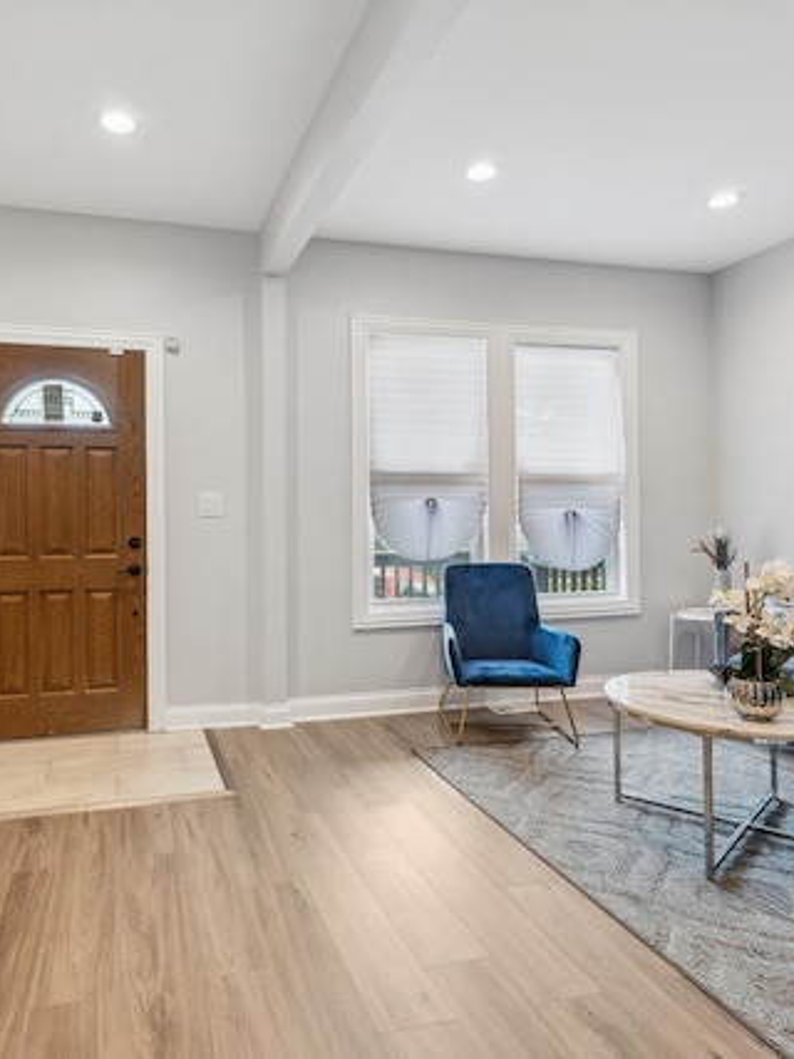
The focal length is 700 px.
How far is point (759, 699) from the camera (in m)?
2.36
